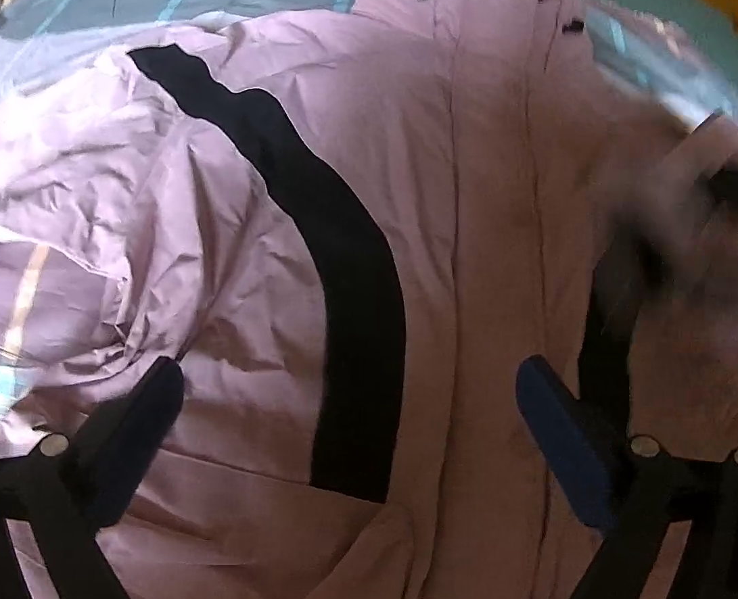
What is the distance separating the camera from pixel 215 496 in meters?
0.164

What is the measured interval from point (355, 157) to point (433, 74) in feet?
0.394

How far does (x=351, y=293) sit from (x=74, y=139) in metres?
0.236

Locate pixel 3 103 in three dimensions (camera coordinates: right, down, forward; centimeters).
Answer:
(-33.8, -16.7, 23.9)

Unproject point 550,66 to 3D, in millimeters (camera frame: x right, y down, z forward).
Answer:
(179, -216, 327)

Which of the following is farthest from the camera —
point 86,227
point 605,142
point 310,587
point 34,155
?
point 605,142

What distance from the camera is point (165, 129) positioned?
9.11 inches

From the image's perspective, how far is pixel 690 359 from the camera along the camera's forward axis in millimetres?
239

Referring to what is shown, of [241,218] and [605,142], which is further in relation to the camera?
[605,142]

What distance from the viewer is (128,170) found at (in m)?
0.212

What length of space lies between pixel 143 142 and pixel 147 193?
3.8 cm

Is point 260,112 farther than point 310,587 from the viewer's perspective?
Yes

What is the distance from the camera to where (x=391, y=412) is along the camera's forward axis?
8.41 inches

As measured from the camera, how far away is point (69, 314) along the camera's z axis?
0.228m

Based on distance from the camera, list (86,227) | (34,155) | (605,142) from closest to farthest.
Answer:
(86,227)
(34,155)
(605,142)

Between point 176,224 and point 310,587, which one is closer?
point 310,587

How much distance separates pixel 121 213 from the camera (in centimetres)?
20.4

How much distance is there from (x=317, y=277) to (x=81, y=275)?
6.63 inches

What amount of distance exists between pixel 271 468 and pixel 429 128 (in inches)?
9.99

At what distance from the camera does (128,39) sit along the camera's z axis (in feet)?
1.076

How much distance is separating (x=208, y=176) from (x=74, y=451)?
20.2 cm

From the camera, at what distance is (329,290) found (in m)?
0.237

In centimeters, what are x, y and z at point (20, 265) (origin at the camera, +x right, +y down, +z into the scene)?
(-26.1, -1.5, 23.2)
